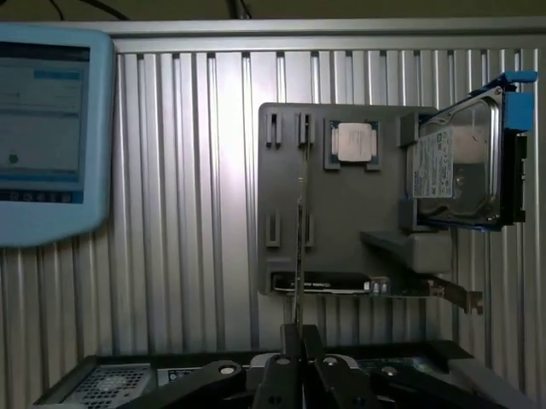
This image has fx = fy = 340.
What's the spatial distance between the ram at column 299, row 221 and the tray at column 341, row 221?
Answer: 5.0 cm
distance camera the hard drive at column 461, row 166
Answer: 27.4 cm
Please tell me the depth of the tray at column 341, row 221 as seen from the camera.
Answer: 38.3 cm
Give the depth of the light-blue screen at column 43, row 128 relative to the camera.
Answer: 34.6 cm
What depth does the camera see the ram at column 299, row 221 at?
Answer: 37.4 cm
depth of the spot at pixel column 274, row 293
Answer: 34.6 cm
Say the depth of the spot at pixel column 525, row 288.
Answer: 40.1 cm
